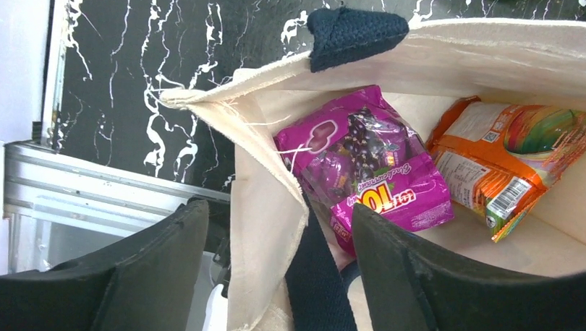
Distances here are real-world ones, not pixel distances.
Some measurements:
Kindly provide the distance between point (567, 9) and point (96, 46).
54.5 centimeters

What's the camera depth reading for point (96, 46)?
35.4 centimeters

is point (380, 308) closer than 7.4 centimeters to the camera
No

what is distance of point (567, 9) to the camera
37.1 centimeters

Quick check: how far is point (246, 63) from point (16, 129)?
29.9 centimeters

